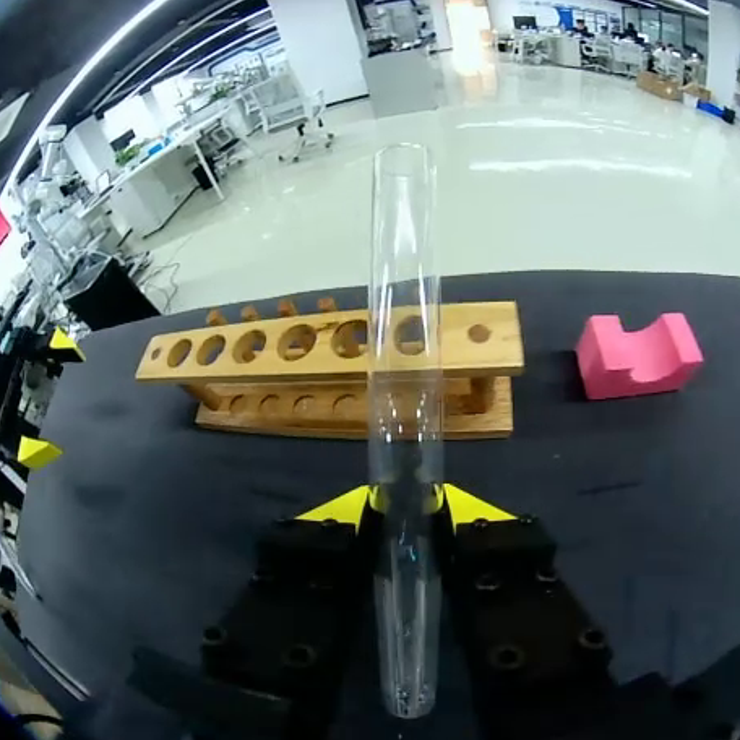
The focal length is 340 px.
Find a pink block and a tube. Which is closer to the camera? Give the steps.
Pink block: at (654, 359), depth ≈ 18.7 cm
Tube: at (406, 380), depth ≈ 9.6 cm
Depths: 9.6 < 18.7
Closer: tube
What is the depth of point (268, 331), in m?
0.17
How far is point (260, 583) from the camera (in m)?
0.06
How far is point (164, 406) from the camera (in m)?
0.27
